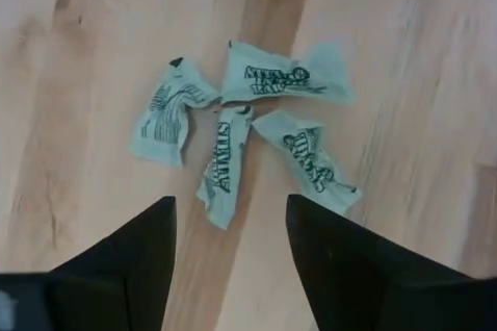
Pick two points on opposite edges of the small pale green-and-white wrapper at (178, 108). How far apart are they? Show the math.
Real size ~ 5.0 cm
Endpoints: (150, 160), (198, 72)
Apparent size = sqrt((198 - 150)**2 + (160 - 72)**2) = 100 px
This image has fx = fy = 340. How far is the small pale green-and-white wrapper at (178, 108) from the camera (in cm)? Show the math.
Distance = focal length * real size / apparent size = 340 * 5.0 / 100 = 17.0 cm
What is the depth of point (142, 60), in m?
0.171
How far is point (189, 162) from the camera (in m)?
0.168
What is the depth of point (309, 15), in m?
0.155
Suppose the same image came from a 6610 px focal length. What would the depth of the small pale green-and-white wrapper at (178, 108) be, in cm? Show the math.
Distance = focal length * real size / apparent size = 6610 * 5.0 / 100 = 330.5 cm
